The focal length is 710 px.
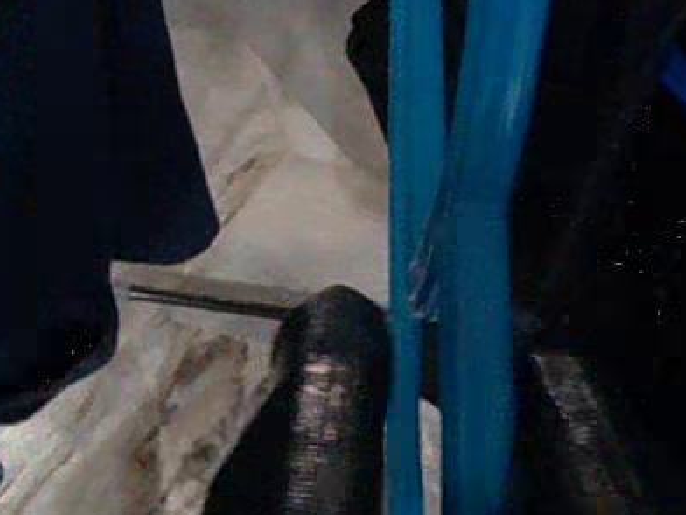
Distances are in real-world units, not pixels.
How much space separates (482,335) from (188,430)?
29.57 inches

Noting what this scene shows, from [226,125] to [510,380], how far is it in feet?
3.177

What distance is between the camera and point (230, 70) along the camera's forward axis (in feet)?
3.470

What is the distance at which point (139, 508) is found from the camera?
73.0 centimetres

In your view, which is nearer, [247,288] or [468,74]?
[468,74]

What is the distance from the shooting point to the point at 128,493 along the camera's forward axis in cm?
73.9

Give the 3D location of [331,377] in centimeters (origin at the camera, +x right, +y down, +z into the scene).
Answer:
(-0.1, 1.2, 7.3)

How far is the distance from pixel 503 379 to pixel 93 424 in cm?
78.3

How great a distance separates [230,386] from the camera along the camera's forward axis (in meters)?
0.808

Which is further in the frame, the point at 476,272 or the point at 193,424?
the point at 193,424

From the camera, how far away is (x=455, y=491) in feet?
0.229

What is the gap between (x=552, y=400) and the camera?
0.070 m

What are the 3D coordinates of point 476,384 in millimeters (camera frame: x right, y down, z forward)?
(14, 13, 73)

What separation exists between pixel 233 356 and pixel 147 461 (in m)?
0.150

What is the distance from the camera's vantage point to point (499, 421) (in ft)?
0.235

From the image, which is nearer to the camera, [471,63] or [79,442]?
[471,63]

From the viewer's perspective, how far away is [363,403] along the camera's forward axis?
0.071 m

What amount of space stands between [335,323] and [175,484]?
2.386ft

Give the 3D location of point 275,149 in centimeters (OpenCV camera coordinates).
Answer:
(-9.2, -14.7, 98.4)

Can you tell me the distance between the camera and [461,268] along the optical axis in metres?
0.079
